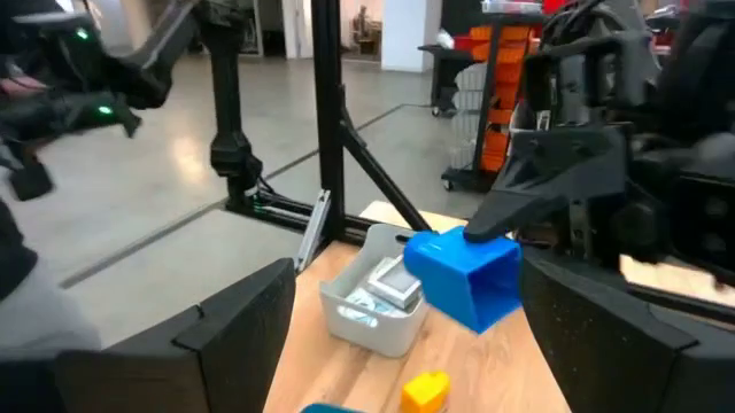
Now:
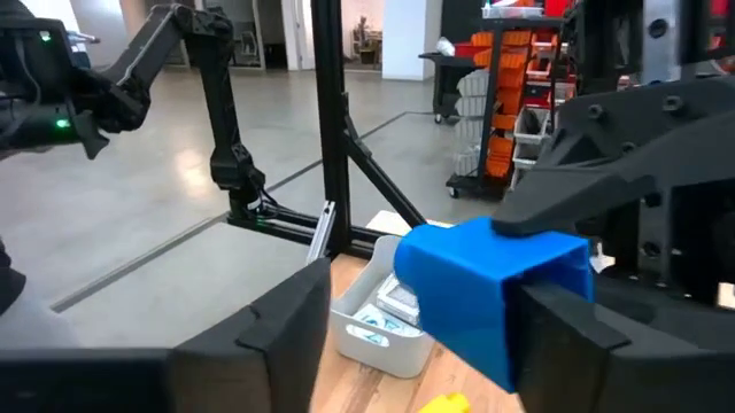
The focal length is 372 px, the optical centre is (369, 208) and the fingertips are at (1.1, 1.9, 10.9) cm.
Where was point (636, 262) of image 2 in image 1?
[571, 241]
